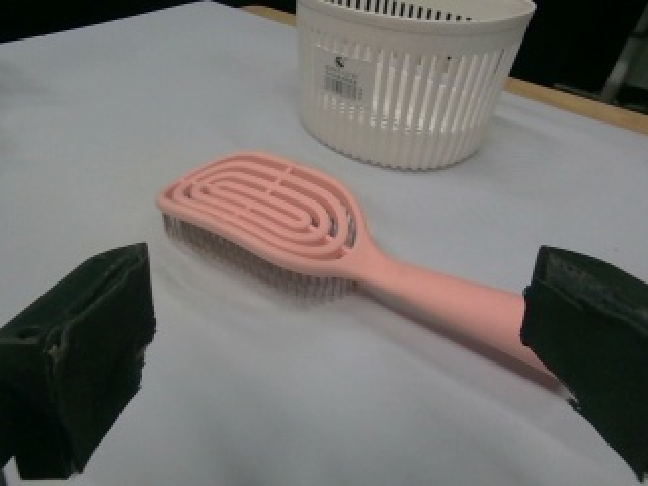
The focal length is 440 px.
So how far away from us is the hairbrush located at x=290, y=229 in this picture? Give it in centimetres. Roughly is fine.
~22 centimetres
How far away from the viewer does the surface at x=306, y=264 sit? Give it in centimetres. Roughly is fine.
~20 centimetres
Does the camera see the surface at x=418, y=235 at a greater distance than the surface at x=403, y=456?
yes
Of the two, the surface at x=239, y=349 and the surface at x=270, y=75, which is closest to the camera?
the surface at x=239, y=349
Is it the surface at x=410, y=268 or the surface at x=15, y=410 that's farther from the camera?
the surface at x=410, y=268
